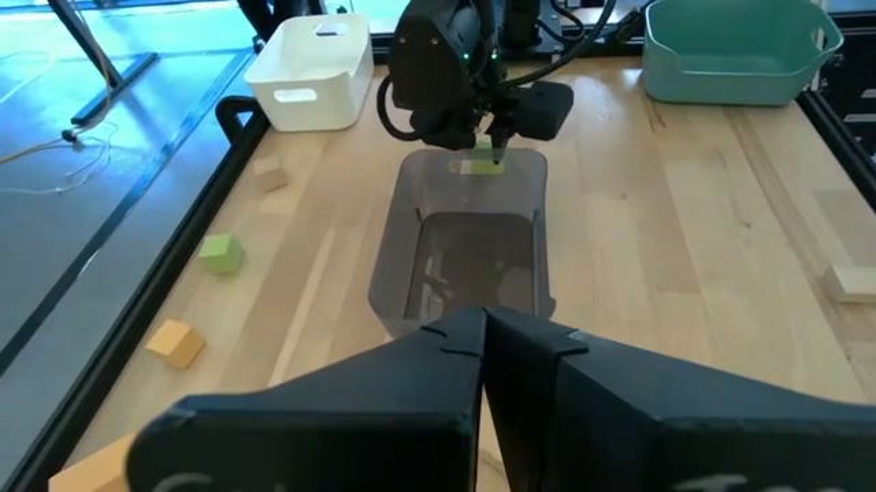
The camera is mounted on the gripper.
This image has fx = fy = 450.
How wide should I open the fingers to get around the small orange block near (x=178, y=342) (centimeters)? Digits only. 3.9
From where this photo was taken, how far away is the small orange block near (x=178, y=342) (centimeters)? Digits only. 39.1
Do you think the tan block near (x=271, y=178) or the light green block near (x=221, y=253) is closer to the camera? light green block
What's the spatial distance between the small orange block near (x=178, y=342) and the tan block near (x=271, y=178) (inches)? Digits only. 9.1
